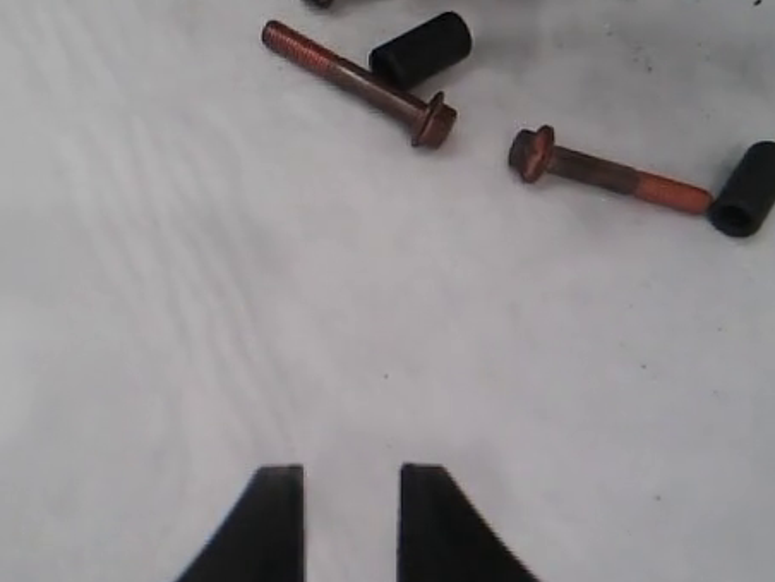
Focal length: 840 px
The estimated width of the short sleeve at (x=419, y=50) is 18 mm.
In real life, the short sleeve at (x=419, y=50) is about 37 mm long.
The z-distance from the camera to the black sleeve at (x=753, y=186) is 295 mm.
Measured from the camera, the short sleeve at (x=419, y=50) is 289 mm away.
